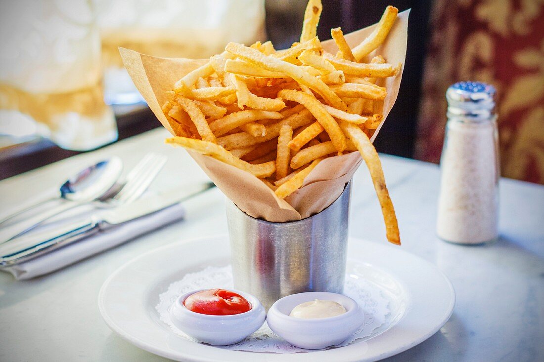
Which is the bigger of the two objects in reality, the glass salt shaker at (470, 166) or the french fry at (289, 71)? Use a full sentence.
Setting the glass salt shaker at (470, 166) against the french fry at (289, 71), the bigger one is the glass salt shaker.
Regardless of distance from the camera, is the lace doily at (264, 332) or the white ramekin at (314, 327) bigger? Use a full sentence.
When sizing up the lace doily at (264, 332) and the white ramekin at (314, 327), the larger one is the lace doily.
Determine the physical width of the glass salt shaker at (470, 166). [millimetres] Use a full sentence.
From the image, the width of the glass salt shaker at (470, 166) is estimated at 48 mm.
